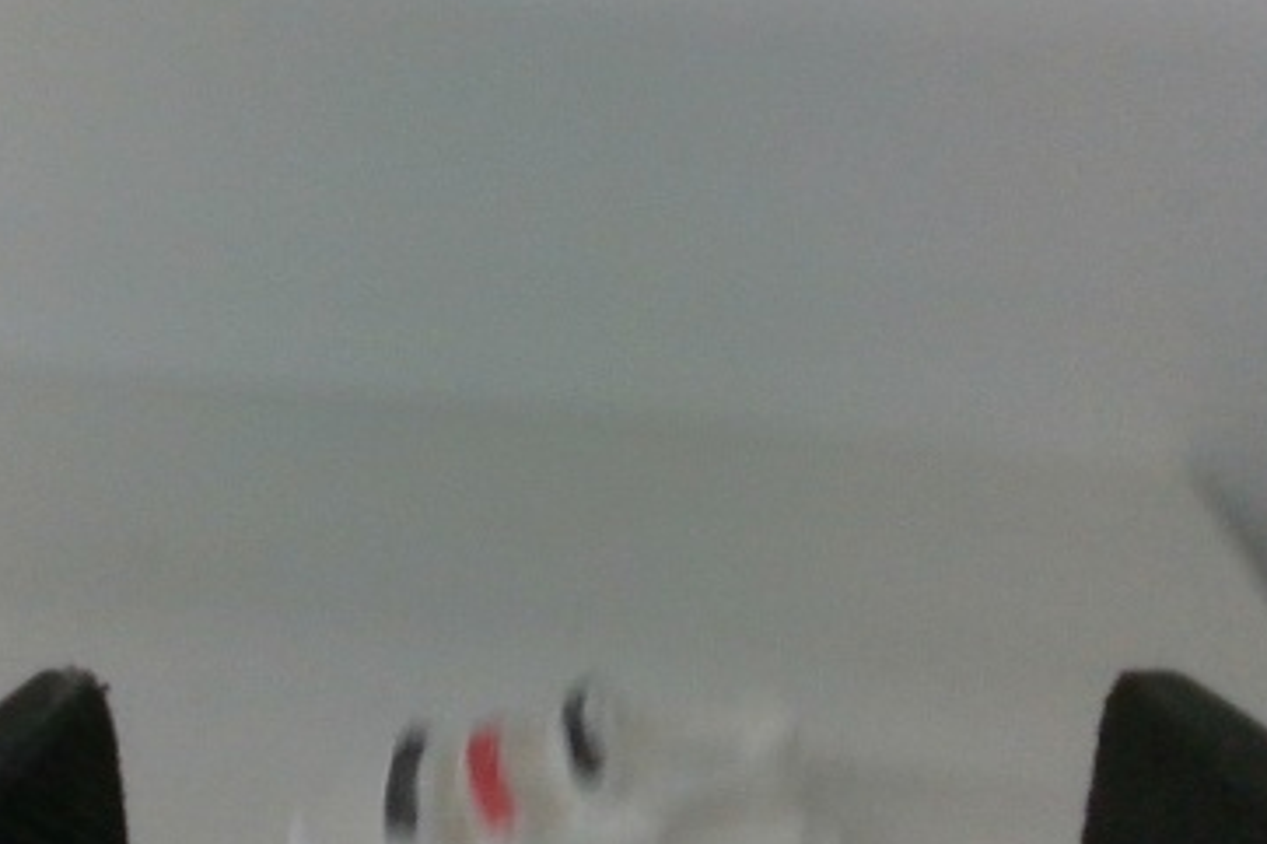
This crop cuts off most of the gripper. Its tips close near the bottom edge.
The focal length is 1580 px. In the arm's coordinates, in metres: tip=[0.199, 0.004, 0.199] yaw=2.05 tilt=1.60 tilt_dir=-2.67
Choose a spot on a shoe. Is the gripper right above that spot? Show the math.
Shoe: pixel (558, 803)
Going straight down, the gripper lands: below the image
Offset right in the image ≈ 0.010 m
Offset up in the image ≈ 0.228 m
Image right, in the arm's axes = (cos(yaw), sin(yaw)) = (cos(2.05), sin(2.05)) = (-0.461, 0.887)
Image up, in the arm's axes = (-sin(yaw), cos(yaw)) = (-0.887, -0.461)
Move = offset right × image right + offset up × image up = 0.010 × (-0.461, 0.887) + 0.228 × (-0.887, -0.461) = (-0.207, -0.096) m
New position = tip + move = (0.199, 0.004) + (-0.207, -0.096) = (-0.008, -0.092) m
Length of the move = √((-0.207)² + (-0.096)²) = 0.228 m
Lined up (within 0.02 m)? 0.228 ≥ 0.02, so no
